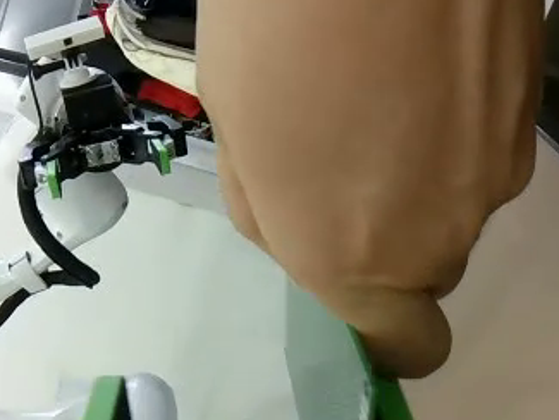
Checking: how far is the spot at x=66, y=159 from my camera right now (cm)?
~53.3 cm.
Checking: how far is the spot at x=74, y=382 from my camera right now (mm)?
~2065 mm.
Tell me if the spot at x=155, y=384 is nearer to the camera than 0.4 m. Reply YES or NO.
NO.
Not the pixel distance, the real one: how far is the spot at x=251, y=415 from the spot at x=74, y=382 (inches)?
~25.4 in.
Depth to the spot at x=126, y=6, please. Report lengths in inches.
~67.2 in.
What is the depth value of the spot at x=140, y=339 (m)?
~1.986 m.
